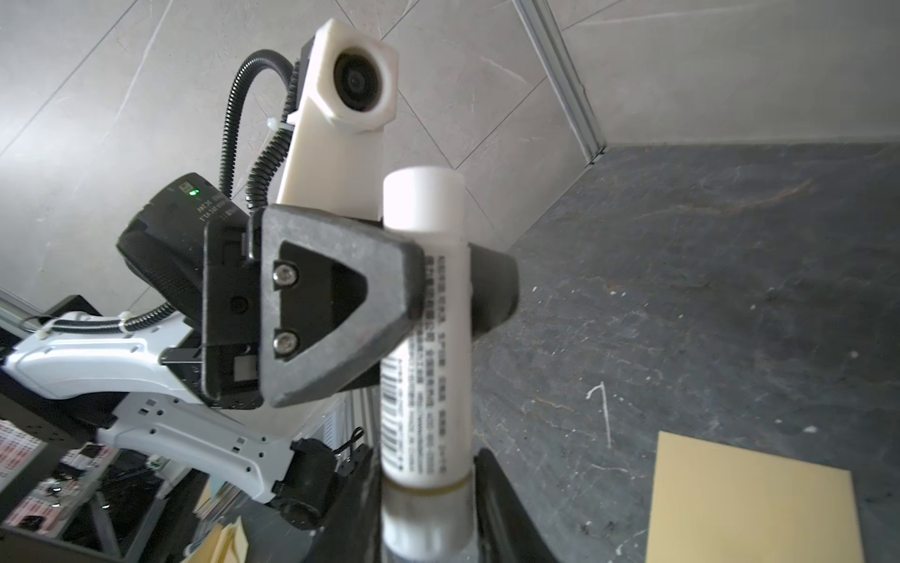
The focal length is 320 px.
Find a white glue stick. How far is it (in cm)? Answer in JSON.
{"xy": [425, 390], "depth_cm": 7.7}
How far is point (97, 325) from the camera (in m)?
0.269
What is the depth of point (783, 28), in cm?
35.8
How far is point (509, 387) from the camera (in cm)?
44.8
